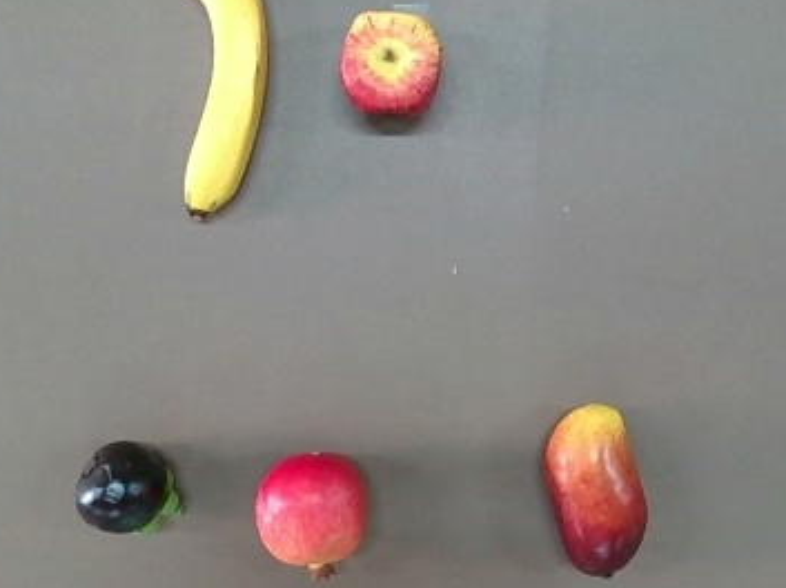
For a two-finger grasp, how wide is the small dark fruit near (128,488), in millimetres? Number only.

65

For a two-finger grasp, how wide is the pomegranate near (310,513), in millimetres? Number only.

76

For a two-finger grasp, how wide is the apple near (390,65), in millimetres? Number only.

64

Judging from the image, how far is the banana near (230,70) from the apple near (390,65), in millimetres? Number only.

106

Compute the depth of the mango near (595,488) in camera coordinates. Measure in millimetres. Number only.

584

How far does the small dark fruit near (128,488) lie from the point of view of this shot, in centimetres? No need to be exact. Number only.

57

